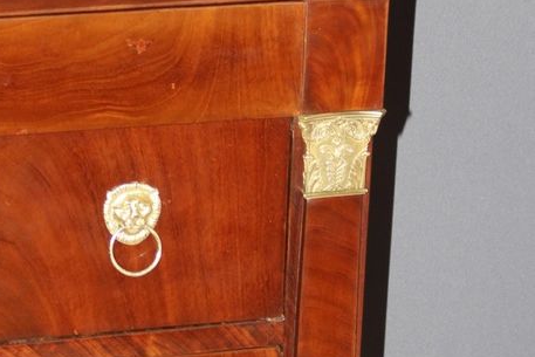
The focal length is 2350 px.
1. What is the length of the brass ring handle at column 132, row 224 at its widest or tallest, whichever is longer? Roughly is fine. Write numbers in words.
Nine centimetres
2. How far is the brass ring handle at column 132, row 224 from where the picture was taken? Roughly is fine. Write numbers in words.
Two hundred eighteen centimetres
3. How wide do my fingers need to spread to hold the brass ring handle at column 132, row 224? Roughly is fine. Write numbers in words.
Five centimetres
